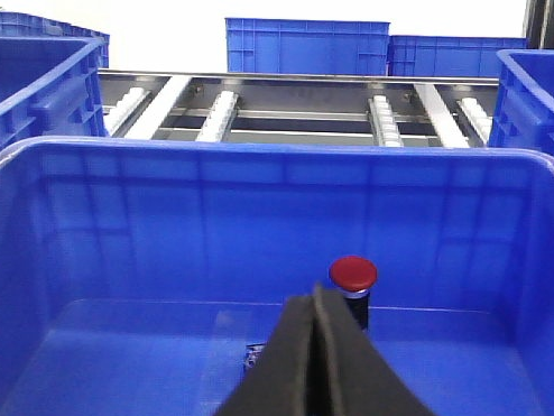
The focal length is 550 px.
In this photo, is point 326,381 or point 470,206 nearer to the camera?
point 326,381

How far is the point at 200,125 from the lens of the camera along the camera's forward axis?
3.419 feet

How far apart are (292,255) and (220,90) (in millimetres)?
661

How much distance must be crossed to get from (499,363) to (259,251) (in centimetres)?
21.9

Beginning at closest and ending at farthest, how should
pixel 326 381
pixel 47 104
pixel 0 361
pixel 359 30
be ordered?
pixel 326 381, pixel 0 361, pixel 47 104, pixel 359 30

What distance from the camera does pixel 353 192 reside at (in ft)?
1.475

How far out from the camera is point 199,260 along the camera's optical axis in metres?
0.494

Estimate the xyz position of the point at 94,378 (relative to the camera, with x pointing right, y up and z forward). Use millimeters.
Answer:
(-141, -132, 446)

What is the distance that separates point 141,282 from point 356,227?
20.0 cm

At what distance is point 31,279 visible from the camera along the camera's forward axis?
462 millimetres

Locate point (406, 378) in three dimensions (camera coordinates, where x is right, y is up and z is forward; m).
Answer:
(0.103, -0.135, 0.442)

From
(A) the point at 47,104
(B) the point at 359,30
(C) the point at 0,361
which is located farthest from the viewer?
(B) the point at 359,30

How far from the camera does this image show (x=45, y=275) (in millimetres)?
482

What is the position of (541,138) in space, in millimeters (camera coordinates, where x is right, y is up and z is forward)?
(269, 71, 550)

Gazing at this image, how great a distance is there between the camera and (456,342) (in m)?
0.472

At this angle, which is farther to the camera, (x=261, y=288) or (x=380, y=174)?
(x=261, y=288)

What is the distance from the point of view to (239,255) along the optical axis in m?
0.488

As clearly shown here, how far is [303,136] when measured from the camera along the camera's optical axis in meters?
1.091

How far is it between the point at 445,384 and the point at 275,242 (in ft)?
0.582

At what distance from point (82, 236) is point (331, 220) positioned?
0.708ft

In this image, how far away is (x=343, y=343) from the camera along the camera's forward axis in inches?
3.58

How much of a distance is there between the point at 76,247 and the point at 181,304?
0.342 feet

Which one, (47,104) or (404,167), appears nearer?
(404,167)
